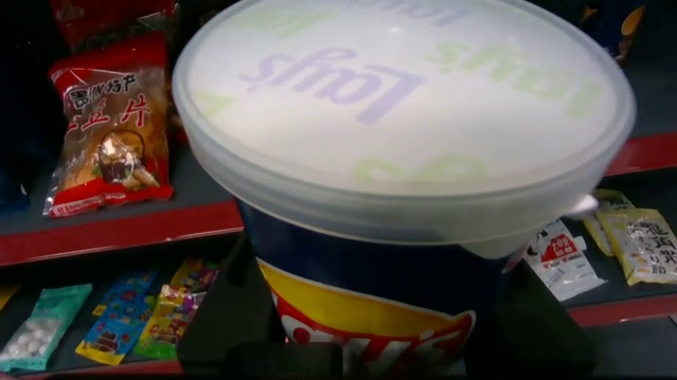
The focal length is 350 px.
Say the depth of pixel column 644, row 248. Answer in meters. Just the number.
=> 0.709
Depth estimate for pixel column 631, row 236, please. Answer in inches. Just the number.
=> 28.8
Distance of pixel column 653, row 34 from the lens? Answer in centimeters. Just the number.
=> 56.7
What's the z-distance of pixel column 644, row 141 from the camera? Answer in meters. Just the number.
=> 0.388
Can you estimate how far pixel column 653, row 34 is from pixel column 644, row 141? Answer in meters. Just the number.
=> 0.318
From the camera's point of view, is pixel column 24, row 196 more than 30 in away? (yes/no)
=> No
